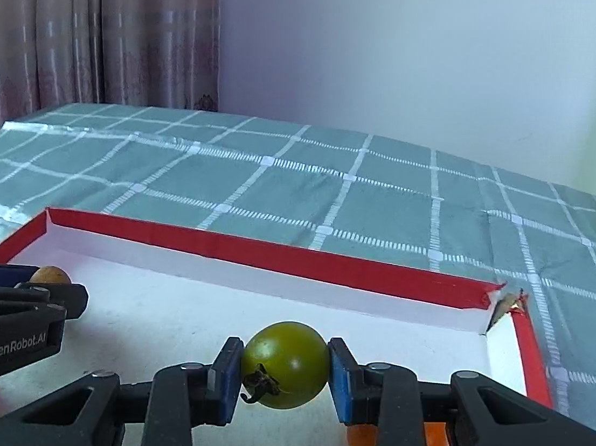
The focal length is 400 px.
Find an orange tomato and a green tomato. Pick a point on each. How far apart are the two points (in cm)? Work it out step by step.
Orange tomato: at (359, 434), depth ≈ 14.4 cm
Green tomato: at (287, 359), depth ≈ 12.2 cm
Offset in the image plane ≈ 4.7 cm
Depth offset = 14.4 − 12.2 = 2.2 cm
Distance = √(offset in the image plane² + depth offset²) = √(4.7² + 2.2²) = 5.2 cm
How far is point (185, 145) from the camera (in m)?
0.461
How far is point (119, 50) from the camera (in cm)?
90.4
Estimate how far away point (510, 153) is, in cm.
88.5
